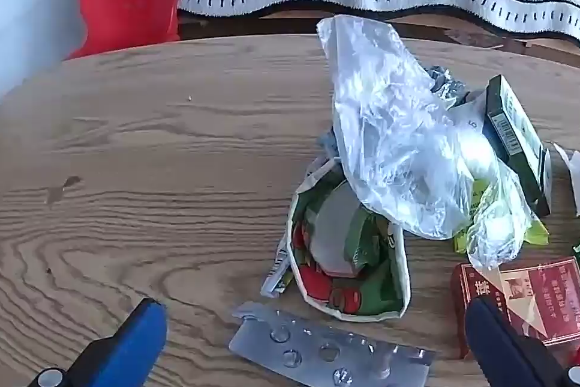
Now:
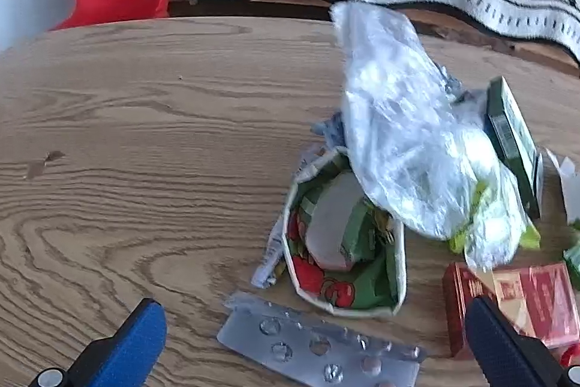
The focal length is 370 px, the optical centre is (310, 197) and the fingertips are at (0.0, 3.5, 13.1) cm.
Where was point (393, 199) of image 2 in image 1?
[387, 204]
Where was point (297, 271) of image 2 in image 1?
[304, 280]
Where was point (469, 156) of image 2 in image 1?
[465, 157]
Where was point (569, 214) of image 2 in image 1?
[579, 207]
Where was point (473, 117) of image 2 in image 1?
[472, 117]
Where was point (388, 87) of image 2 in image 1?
[376, 95]
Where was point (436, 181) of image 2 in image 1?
[434, 183]
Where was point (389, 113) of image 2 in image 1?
[378, 121]
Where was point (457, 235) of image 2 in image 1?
[459, 235]
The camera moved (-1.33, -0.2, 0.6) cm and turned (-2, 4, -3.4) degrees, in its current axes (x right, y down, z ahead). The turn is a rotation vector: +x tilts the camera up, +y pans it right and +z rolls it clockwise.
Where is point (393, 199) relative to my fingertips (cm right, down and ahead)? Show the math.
In image 1: (387, 204)
Lens distortion: small
With the camera's turn undone = (387, 204) rotated by (2, -4, 3.4) degrees = (360, 195)
Parallax in x = 360 − 393 = -33 px
Pixels from centre = 360 − 310 = 50 px
Depth = (focal length × move right − pixels from centre × move ahead) ÷ parallax = (370 × (-1.33) − 50 × 0.6) ÷ (-33) = (-492.1 − 30) ÷ (-33) = -522.1 ÷ (-33) = 15.8 cm
Right of the camera = (x − centre x) × depth ÷ focal length = (393 − 310) × 15.8 ÷ 370 = 3.5 cm
Down from the camera = (y − centre y) × depth ÷ focal length = (199 − 197) × 15.8 ÷ 370 = 0.1 cm
From the fingertips = (right, down, depth) − fingertips = (3.5, 0.1, 15.8) − (0.0, 3.5, 13.1) = (3.5, -3.4, 2.7) cm
Between the fingers? no
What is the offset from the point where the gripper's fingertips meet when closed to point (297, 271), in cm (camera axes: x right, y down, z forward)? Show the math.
In image 1: (304, 280)
Lens distortion: small
With the camera's turn undone = (304, 280) rotated by (2, -4, 3.4) degrees = (274, 266)
Parallax in x = 274 − 297 = -23 px
Pixels from centre = 274 − 310 = -36 px
Depth = (focal length × move right − pixels from centre × move ahead) ÷ parallax = (370 × (-1.33) − (-36) × 0.6) ÷ (-23) = (-492.1 − (-21.6)) ÷ (-23) = -470.5 ÷ (-23) = 20.5 cm
Right of the camera = (x − centre x) × depth ÷ focal length = (297 − 310) × 20.5 ÷ 370 = -0.7 cm
Down from the camera = (y − centre y) × depth ÷ focal length = (271 − 197) × 20.5 ÷ 370 = 4.1 cm
From the fingertips = (right, down, depth) − fingertips = (-0.7, 4.1, 20.5) − (0.0, 3.5, 13.1) = (-0.7, 0.6, 7.4) cm
Between the fingers? no
